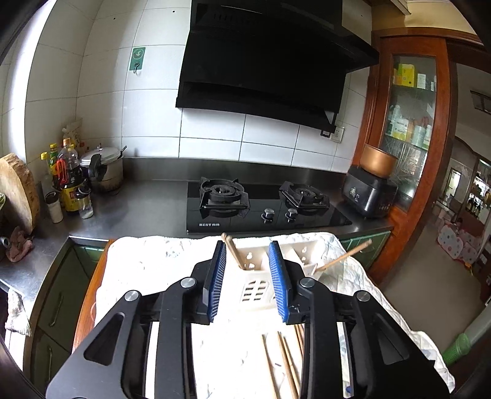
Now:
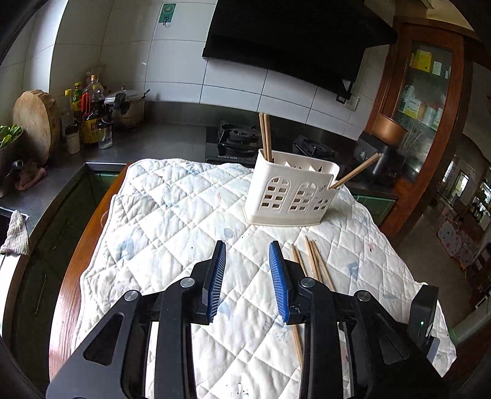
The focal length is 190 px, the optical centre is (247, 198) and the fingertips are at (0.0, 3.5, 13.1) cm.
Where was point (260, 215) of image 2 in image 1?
[242, 309]
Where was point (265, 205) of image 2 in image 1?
[246, 300]
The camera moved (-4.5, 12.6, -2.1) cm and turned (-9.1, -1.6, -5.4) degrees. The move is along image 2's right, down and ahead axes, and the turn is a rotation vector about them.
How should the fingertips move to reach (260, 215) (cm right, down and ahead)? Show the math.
Match in image 1: (242, 309)
Lens distortion: too large to triangulate
Depth by eye ≈ 38.8 cm
Right of the camera = (x - centre x) * depth / focal length = (260 - 247) * 38.8 / 190 = 2.7 cm
Down from the camera = (y - centre y) * depth / focal length = (215 - 198) * 38.8 / 190 = 3.5 cm
Offset = (right, down, depth) - fingertips = (2.7, 3.5, 38.8) - (0.0, 3.5, 13.1) = (2.7, 0.0, 25.7) cm
Between the fingers? no
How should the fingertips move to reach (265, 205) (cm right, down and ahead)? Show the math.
Match in image 1: (246, 300)
Lens distortion: too large to triangulate
Depth by eye ≈ 37.6 cm
Right of the camera = (x - centre x) * depth / focal length = (265 - 247) * 37.6 / 190 = 3.6 cm
Down from the camera = (y - centre y) * depth / focal length = (205 - 198) * 37.6 / 190 = 1.4 cm
Offset = (right, down, depth) - fingertips = (3.6, 1.4, 37.6) - (0.0, 3.5, 13.1) = (3.6, -2.1, 24.5) cm
Between the fingers? no
